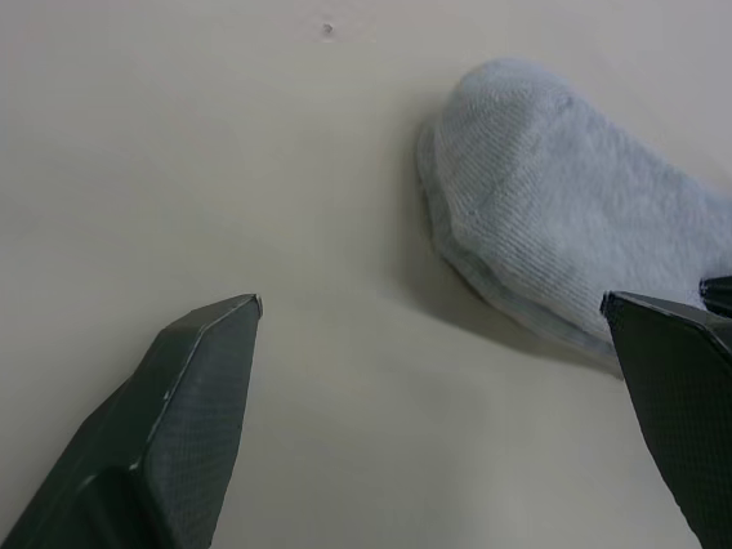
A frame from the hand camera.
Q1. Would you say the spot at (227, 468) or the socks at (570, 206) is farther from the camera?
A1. It would be the socks at (570, 206).

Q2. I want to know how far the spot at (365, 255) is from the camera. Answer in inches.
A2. Close to 4.7 in.

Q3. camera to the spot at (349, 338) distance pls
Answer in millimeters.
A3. Roughly 110 mm from the viewpoint.

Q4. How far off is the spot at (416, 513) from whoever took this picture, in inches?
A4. 3.9 in from the camera.

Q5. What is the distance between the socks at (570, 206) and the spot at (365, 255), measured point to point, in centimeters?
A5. Best guess: 5.3 cm.

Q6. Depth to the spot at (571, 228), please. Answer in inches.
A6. It's roughly 4.8 in from the lens.

